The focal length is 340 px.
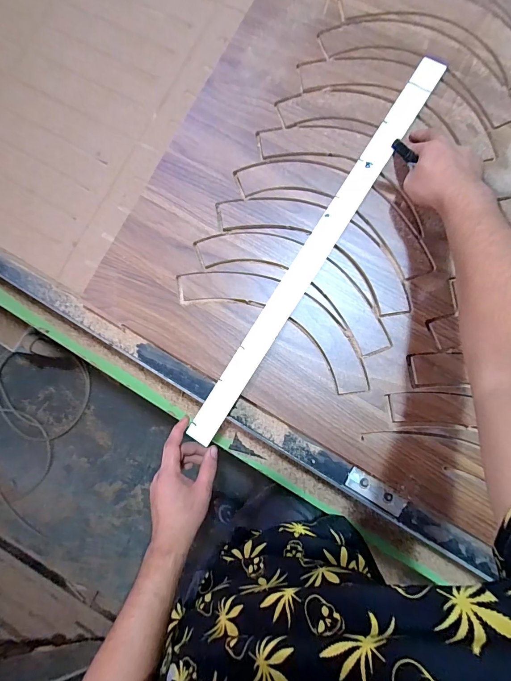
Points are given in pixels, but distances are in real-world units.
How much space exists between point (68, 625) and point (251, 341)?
1683 millimetres

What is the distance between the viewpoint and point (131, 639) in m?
0.382

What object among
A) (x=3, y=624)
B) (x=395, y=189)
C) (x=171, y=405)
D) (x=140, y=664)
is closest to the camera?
(x=140, y=664)

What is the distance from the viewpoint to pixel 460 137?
0.529 m

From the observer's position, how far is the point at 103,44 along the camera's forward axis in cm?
64.8

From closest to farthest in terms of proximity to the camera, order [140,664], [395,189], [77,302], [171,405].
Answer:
[140,664]
[395,189]
[77,302]
[171,405]

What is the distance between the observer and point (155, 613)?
0.401 meters

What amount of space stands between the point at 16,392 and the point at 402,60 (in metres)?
1.841

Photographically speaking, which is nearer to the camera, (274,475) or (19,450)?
(274,475)

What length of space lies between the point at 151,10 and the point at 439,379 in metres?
0.855

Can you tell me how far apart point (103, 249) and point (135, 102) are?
11.04 inches

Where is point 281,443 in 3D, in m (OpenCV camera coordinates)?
(0.042, 0.171, 0.554)

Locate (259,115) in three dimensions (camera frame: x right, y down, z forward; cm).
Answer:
(0.7, -38.7, 57.7)

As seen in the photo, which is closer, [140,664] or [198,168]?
[140,664]

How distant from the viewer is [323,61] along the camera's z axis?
0.572 m

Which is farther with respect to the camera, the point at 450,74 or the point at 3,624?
the point at 3,624

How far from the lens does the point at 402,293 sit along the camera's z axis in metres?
0.529

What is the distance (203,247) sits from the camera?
1.872ft

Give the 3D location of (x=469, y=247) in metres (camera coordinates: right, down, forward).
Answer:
(0.234, -0.102, 0.367)

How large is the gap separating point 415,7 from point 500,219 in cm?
45.6

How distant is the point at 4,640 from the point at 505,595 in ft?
6.889

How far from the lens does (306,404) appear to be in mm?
532

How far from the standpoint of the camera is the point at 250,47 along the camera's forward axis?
0.595 metres
